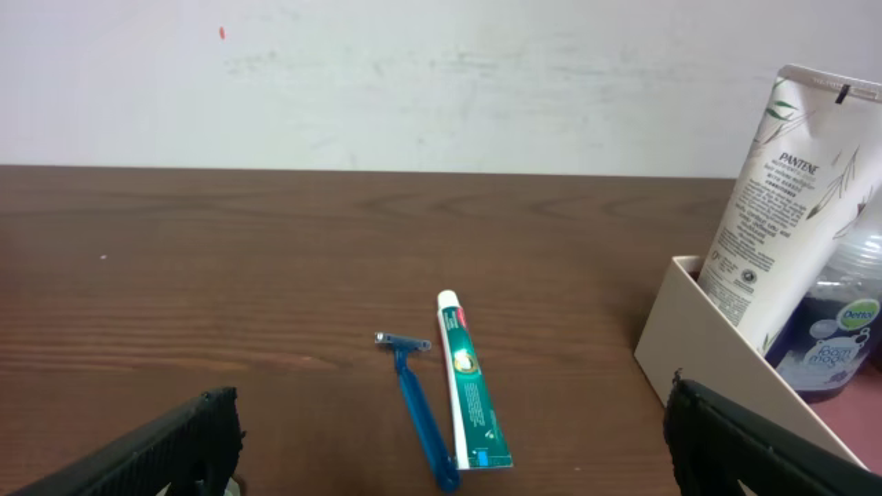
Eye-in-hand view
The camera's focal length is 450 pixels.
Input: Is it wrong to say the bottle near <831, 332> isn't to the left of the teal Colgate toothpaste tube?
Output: no
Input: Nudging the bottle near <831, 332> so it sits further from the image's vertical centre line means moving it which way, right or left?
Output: right
